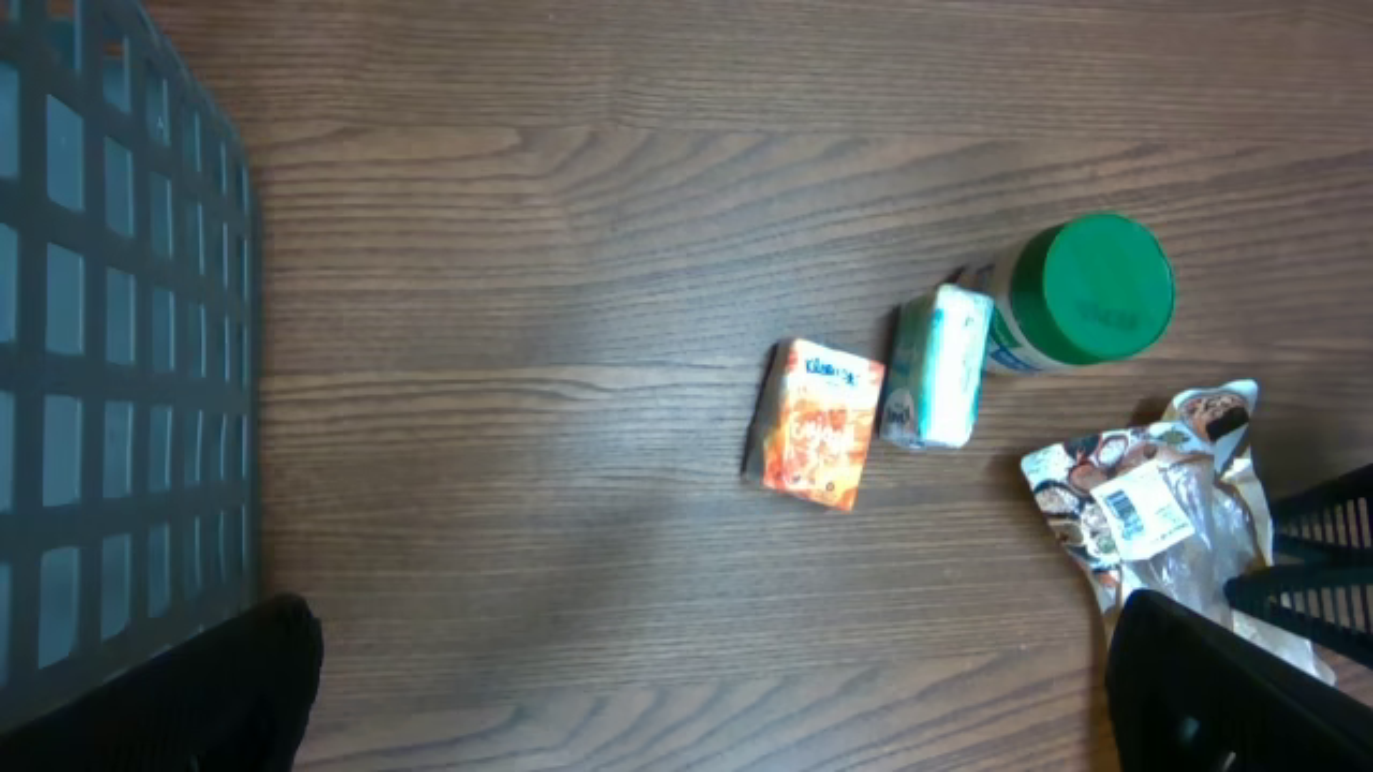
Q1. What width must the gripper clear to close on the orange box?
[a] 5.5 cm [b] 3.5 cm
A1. [a]

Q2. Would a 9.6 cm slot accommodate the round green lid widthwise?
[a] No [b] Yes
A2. [b]

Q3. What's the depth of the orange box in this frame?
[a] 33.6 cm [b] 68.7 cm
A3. [a]

